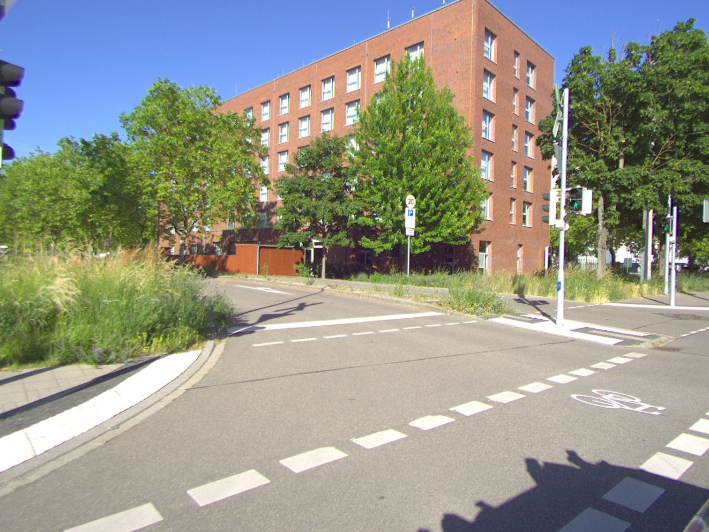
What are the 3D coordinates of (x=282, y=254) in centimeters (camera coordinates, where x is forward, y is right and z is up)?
(3286, -507, 78)

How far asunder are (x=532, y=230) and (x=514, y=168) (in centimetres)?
583

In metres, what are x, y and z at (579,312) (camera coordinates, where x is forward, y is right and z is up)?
(13.05, 6.31, -1.27)

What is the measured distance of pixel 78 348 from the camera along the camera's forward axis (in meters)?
5.91

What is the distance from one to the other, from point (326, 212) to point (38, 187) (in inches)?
1342

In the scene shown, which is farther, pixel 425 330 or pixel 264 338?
pixel 425 330

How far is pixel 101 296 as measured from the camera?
25.0ft

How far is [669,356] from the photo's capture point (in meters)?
7.69

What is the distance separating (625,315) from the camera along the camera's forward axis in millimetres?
13097

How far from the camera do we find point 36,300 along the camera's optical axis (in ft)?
22.3

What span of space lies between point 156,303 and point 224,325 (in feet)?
5.76

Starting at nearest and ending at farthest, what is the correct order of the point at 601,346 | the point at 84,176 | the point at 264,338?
the point at 264,338 < the point at 601,346 < the point at 84,176

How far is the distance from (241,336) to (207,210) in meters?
29.7

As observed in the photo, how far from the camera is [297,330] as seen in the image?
8.66m

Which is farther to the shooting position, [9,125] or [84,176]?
[84,176]

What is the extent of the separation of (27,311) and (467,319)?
8683 millimetres

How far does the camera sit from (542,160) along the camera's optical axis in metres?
43.0

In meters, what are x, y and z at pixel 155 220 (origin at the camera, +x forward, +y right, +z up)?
(42.94, -18.38, 4.10)

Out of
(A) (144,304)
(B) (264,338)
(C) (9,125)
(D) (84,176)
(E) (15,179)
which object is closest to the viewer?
(C) (9,125)

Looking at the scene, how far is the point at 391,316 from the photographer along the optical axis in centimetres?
1106

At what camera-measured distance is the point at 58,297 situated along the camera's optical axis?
681 centimetres

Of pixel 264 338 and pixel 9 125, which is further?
pixel 264 338

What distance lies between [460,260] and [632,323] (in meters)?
23.9
